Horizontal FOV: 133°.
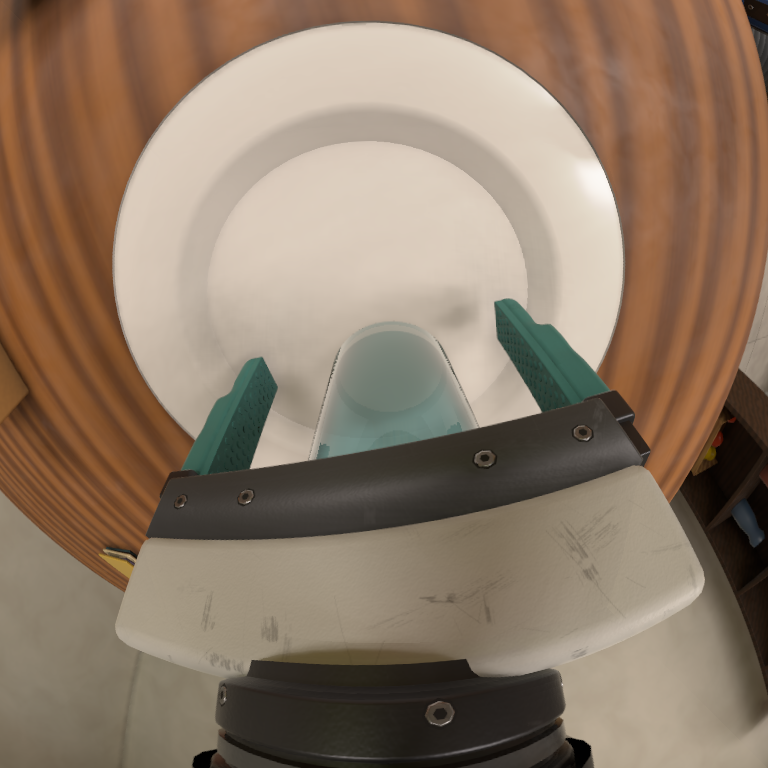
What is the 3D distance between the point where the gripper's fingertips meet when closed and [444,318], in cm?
4.0

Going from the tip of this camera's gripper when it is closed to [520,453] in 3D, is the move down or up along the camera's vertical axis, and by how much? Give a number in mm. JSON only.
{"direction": "down", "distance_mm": 31}

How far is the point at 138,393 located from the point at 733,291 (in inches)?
18.54

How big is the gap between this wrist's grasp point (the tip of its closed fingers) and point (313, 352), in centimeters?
4.3

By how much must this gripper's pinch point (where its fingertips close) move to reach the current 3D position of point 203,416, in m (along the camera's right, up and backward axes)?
(-0.110, -0.038, -0.033)

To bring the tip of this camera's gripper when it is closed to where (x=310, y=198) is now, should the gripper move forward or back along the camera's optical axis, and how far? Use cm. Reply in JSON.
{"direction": "back", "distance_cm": 2.3}

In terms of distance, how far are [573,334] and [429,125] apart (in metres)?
0.128

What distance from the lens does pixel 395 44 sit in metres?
0.079

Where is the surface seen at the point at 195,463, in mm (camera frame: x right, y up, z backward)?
(-64, -27, -97)

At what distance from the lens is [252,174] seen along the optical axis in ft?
0.383

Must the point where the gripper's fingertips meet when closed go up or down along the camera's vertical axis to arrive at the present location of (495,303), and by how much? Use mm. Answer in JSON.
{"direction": "up", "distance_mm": 18}

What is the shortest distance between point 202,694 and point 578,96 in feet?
10.158

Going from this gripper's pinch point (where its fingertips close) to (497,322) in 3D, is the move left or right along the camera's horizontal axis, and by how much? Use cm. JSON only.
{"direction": "right", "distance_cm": 5.3}

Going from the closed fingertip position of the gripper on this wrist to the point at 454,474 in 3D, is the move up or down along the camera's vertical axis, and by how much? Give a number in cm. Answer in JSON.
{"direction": "down", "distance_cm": 3.4}

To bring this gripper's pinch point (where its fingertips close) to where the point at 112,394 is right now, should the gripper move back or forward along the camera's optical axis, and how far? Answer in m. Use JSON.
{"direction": "forward", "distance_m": 0.041}

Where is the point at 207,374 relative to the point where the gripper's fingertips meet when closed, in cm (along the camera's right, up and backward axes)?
(-9.9, -1.2, -2.0)

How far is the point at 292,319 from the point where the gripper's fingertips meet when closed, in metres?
0.048

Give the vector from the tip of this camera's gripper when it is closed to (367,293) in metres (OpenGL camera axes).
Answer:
(-0.005, 0.026, -0.005)

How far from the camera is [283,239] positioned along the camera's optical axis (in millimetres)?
139

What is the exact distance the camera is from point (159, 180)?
0.105m
